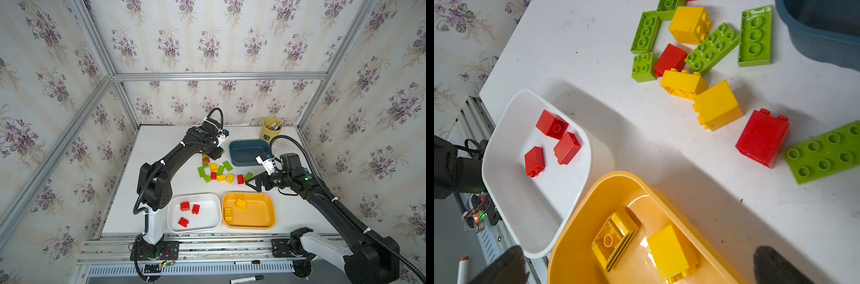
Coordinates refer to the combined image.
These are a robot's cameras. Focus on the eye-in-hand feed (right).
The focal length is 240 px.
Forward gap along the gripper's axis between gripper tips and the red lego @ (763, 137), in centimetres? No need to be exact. 12 cm
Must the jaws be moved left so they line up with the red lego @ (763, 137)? no
